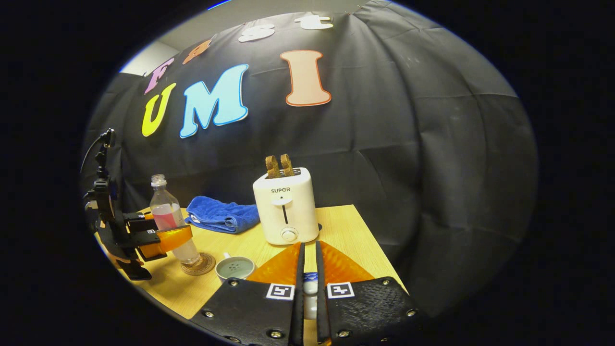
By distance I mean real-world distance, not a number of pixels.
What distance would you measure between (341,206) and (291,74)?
0.58 metres

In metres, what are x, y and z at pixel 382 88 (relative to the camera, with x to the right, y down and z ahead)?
(0.262, -0.354, 0.410)

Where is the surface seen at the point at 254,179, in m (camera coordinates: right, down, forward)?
(-0.186, 0.010, 0.519)

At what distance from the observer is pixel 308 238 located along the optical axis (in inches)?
12.14

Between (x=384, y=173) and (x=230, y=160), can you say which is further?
(x=230, y=160)

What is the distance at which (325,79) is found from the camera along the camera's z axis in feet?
1.51

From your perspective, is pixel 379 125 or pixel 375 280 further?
pixel 379 125

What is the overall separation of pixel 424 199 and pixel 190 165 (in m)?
0.84

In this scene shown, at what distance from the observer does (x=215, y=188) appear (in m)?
0.52

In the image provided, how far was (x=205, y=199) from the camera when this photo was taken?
1.710 feet

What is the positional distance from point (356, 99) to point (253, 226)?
0.58 metres

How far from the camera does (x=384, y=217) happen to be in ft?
1.55

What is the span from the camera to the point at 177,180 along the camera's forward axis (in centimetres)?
50.2

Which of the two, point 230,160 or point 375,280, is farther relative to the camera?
point 230,160

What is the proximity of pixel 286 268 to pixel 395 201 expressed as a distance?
0.47 m

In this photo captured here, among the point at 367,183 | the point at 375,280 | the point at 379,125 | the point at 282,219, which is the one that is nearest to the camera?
the point at 375,280

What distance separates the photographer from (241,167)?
19.99 inches

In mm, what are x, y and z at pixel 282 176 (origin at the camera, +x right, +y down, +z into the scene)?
(-63, -2, 379)

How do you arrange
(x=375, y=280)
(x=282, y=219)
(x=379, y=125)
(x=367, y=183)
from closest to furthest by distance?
(x=375, y=280) → (x=282, y=219) → (x=379, y=125) → (x=367, y=183)

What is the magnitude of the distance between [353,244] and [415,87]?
52.2 centimetres

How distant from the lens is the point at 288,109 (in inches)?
18.74

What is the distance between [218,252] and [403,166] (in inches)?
22.16

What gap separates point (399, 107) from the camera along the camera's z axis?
385 mm
